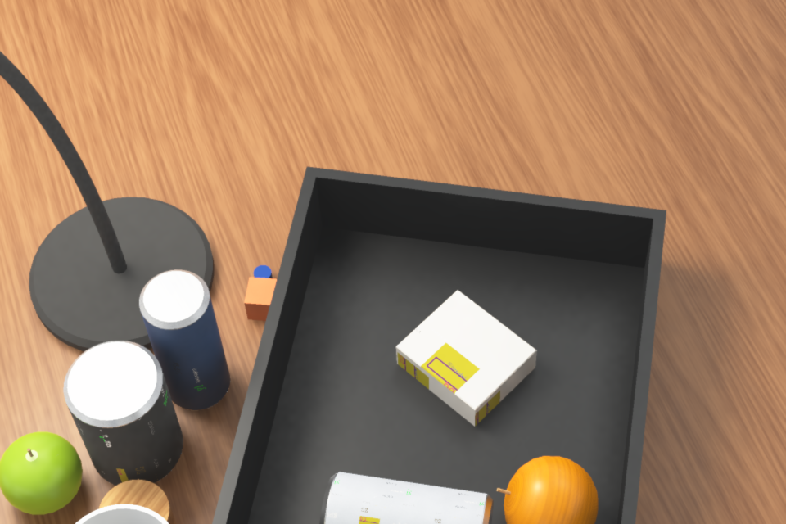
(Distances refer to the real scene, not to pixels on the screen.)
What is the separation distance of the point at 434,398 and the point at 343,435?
0.080 m

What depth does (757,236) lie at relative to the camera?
4.337ft

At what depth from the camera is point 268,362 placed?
1.183 metres

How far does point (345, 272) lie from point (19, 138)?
342 mm

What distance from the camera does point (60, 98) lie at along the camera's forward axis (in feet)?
4.717

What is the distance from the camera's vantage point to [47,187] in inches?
54.33

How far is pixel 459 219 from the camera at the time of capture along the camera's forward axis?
129.5cm

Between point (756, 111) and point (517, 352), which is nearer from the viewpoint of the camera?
point (517, 352)

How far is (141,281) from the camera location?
4.257ft

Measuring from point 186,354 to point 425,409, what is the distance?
0.201m

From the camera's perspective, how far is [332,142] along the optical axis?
1397 mm

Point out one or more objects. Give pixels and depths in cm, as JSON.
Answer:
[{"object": "block", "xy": [259, 297], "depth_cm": 127.4}]

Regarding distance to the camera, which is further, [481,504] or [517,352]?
[517,352]

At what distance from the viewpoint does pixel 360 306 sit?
4.242 feet

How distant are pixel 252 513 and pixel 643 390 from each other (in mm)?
315

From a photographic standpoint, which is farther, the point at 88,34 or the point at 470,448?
the point at 88,34

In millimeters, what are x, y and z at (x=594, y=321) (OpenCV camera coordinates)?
(168, 49, 1276)

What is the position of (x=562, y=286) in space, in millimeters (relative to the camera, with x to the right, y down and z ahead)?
(144, 20, 1297)
